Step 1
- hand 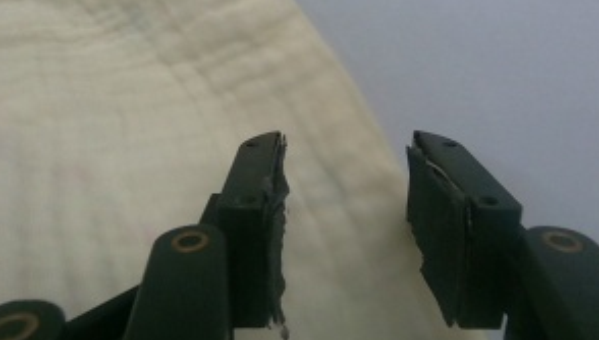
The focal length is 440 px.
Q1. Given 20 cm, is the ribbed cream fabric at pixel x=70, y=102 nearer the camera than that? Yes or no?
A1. Yes.

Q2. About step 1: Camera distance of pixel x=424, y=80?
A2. Approximately 13.4 cm.

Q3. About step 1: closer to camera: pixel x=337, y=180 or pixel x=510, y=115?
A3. Pixel x=337, y=180.

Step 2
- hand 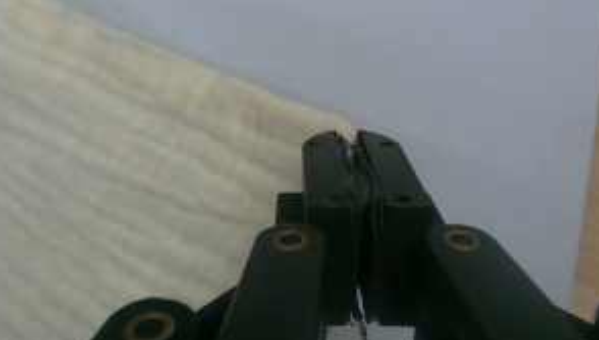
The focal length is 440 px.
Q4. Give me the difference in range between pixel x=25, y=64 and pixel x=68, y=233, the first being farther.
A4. Approximately 2.9 cm.

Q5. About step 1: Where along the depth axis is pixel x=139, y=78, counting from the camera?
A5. Approximately 13.4 cm.

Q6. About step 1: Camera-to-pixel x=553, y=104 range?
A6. Approximately 13.0 cm.

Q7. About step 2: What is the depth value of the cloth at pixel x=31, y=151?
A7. Approximately 17.3 cm.

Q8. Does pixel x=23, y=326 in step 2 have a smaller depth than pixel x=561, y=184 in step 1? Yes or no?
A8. No.

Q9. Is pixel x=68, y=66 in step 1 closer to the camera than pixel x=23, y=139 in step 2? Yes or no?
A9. Yes.

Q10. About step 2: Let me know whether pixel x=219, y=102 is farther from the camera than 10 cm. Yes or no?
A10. Yes.

